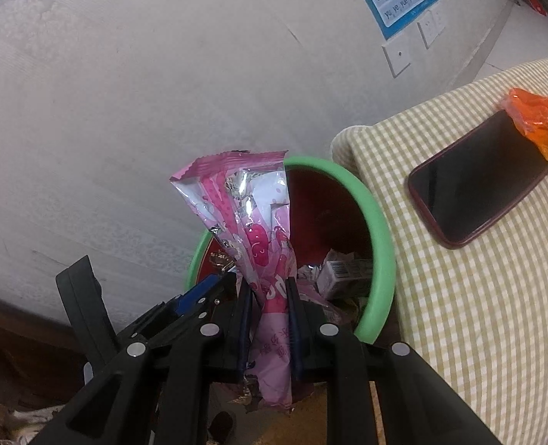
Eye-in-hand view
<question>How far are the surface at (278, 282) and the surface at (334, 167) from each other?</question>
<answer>About 133 mm.</answer>
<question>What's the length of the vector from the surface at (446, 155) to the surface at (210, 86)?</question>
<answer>roughly 316 mm</answer>
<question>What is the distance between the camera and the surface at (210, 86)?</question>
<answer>It's roughly 300 mm from the lens.</answer>
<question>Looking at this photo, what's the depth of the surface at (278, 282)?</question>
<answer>About 112 mm from the camera.</answer>
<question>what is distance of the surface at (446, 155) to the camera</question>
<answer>Around 165 mm.</answer>
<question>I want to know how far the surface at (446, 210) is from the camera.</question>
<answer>The camera is 154 mm from the surface at (446, 210).</answer>
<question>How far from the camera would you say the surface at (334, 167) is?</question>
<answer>About 205 mm.</answer>
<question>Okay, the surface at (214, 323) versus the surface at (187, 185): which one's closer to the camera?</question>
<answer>It's the surface at (214, 323).</answer>
